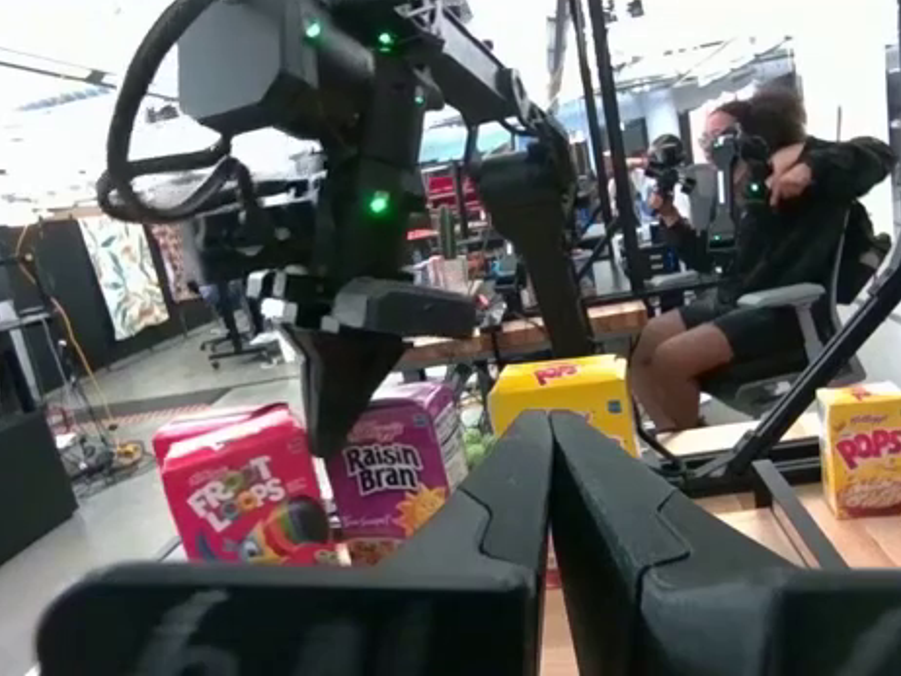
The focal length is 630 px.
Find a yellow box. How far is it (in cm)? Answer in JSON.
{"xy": [866, 412], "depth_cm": 58.3}
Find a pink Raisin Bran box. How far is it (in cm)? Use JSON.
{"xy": [398, 470], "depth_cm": 35.5}
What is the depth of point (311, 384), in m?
0.332
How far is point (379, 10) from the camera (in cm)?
30.0
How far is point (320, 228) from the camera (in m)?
0.310
